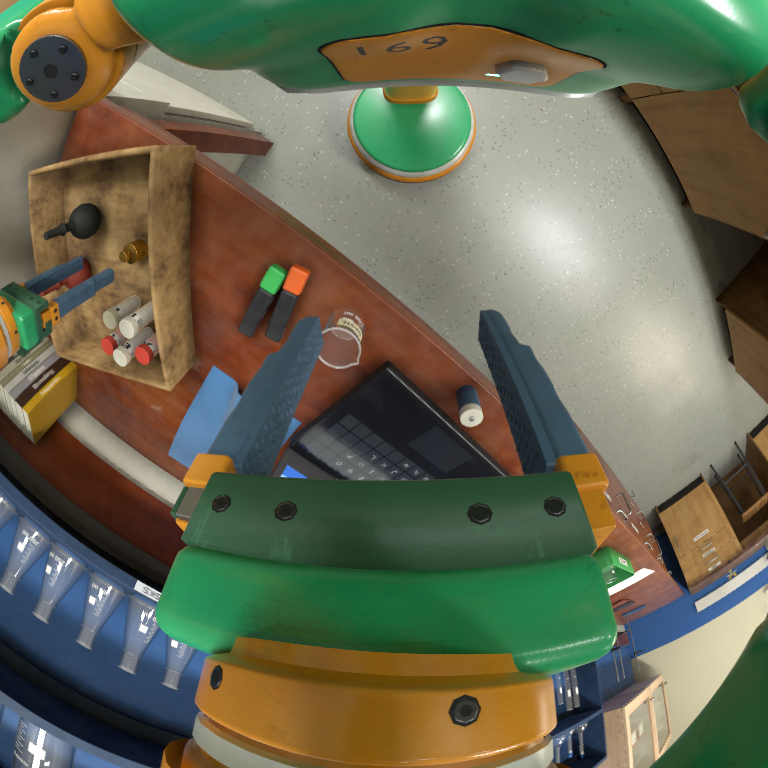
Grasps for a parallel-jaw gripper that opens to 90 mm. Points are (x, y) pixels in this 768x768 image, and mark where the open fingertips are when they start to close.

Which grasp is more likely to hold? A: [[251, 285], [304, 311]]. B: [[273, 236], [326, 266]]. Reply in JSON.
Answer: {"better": "A", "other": "misses"}

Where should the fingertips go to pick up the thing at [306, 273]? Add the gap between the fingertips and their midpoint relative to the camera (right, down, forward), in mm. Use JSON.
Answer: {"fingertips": [[251, 288], [300, 315]], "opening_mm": 79, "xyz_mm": [-146, -111, 418]}

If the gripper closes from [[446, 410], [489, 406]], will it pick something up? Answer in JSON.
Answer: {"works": true}

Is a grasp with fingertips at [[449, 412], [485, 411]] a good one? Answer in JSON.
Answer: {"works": true}

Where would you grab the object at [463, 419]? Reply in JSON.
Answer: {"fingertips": [[450, 409], [486, 401]]}

